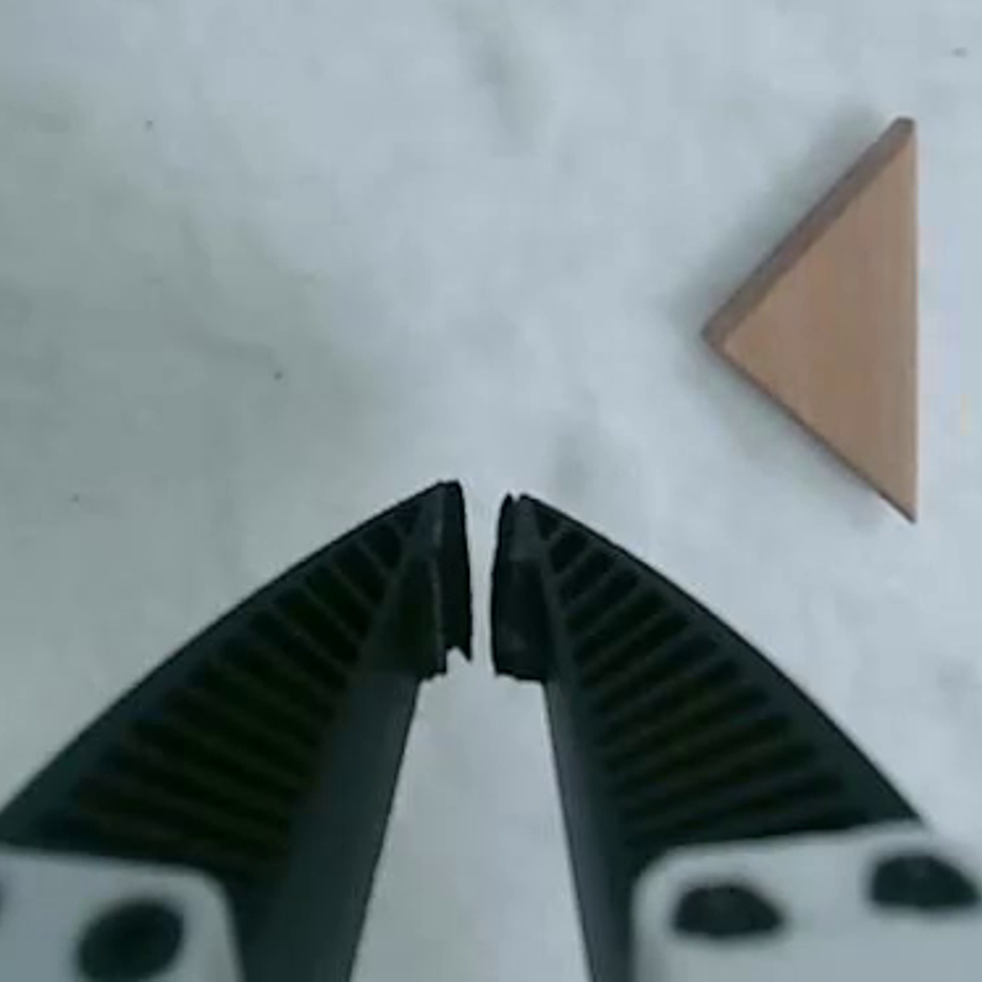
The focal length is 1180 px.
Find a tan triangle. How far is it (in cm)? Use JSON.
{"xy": [844, 321], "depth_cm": 13.9}
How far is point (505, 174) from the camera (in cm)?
14.3
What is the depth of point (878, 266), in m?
0.138
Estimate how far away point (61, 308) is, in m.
0.151
